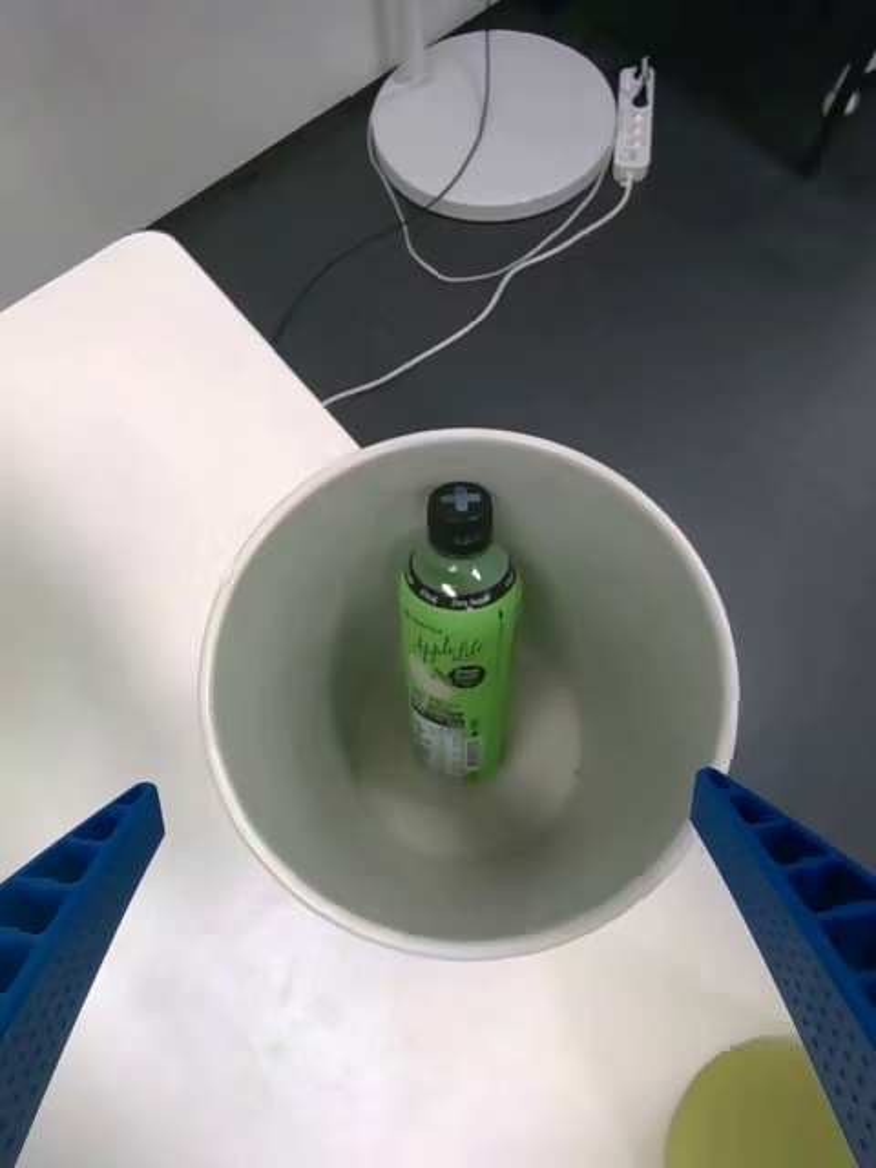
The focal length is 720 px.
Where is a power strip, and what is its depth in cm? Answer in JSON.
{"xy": [636, 115], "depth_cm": 163.2}
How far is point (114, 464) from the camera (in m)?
0.582
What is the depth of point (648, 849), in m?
0.268
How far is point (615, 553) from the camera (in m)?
0.334
